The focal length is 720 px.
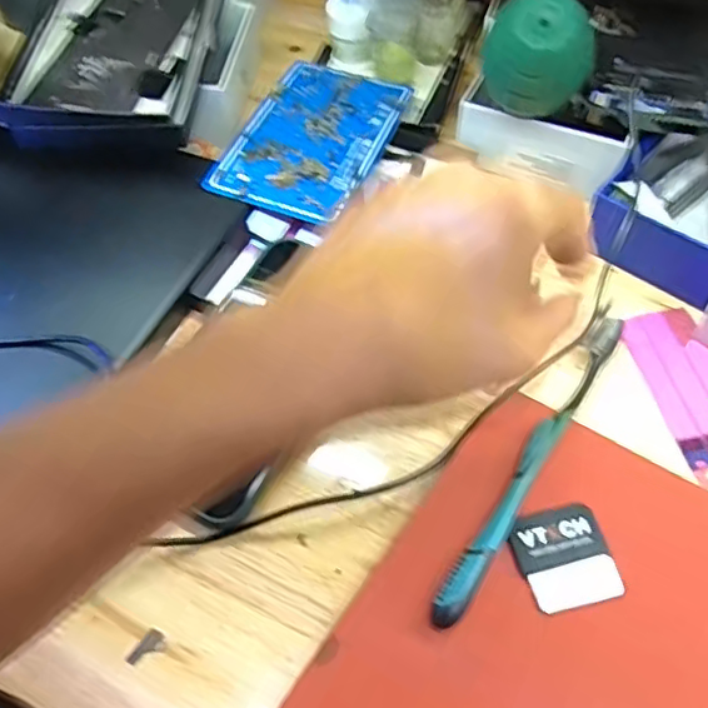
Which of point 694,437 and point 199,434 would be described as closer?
point 199,434

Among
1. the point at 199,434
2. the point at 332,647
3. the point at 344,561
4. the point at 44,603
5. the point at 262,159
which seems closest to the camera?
the point at 199,434

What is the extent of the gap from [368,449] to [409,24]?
11.89 inches

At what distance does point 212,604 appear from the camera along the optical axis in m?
0.32

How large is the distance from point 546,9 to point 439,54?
0.17 metres

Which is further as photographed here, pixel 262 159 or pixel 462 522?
pixel 262 159

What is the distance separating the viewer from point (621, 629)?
294mm

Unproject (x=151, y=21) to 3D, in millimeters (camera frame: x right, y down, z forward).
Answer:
(-130, -215, 467)

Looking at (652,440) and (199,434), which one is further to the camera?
(652,440)

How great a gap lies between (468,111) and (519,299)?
0.25 m

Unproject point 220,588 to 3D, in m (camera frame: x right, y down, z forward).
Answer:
(-0.059, 0.103, 0.319)

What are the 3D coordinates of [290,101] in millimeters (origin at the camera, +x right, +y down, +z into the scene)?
(-42, -166, 477)

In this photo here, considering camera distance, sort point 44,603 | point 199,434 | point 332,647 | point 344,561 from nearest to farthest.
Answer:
point 199,434, point 44,603, point 332,647, point 344,561

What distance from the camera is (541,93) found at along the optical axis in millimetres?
389

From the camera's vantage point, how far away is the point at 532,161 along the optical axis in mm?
453

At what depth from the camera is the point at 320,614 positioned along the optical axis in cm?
31.1

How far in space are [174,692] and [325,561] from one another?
82 millimetres

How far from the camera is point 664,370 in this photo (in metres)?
0.38

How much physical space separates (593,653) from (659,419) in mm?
124

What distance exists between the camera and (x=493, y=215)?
21.4cm

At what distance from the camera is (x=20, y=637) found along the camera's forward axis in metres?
0.23

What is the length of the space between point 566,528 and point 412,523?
68mm

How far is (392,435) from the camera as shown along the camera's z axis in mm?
358
